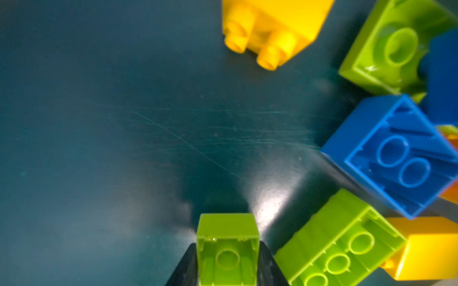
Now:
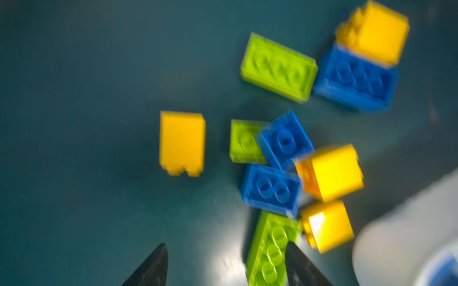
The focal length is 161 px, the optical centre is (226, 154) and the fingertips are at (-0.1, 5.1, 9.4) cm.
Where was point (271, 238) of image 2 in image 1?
[344, 244]
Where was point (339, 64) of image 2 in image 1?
out of view
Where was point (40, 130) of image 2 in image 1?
out of view
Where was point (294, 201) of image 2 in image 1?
[424, 203]
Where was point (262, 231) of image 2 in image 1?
[338, 228]
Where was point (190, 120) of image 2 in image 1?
out of view
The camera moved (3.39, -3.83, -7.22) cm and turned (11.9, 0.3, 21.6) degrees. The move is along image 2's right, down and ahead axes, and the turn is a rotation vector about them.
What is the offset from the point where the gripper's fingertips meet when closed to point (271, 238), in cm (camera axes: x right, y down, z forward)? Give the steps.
In image 1: (344, 244)
Lens distortion: small
Without the rotation = (344, 244) rotated by (-11.9, -0.3, -21.6) degrees = (391, 233)
Parallax in x = 391 - 271 = 120 px
Pixels from centre = 391 - 226 = 165 px
Depth = (focal length * move right - pixels from centre * move ahead) / parallax = (161 * 3.39 - 165 * (-7.22)) / 120 = (545.79 - (-1191.3)) / 120 = 1737.09 / 120 = 14.5 cm
Right of the camera ≈ 4.0 cm
Down from the camera ≈ 7.1 cm
From the fingertips = (right, down, depth) - fingertips = (4.0, 7.1, 14.5) - (-0.1, 5.1, 9.4) = (4.1, 2.0, 5.1) cm
Would the fingertips close on that exact spot? no
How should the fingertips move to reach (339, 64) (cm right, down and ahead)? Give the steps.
In image 1: out of view, so can't triangulate
Depth by eye ≈ 14.0 cm
Right of the camera ≈ 9.9 cm
Down from the camera ≈ -7.4 cm
From the fingertips = (right, down, depth) - fingertips = (9.9, -7.4, 14.0) - (-0.1, 5.1, 9.4) = (10.0, -12.5, 4.6) cm
Would the fingertips close on that exact spot? no
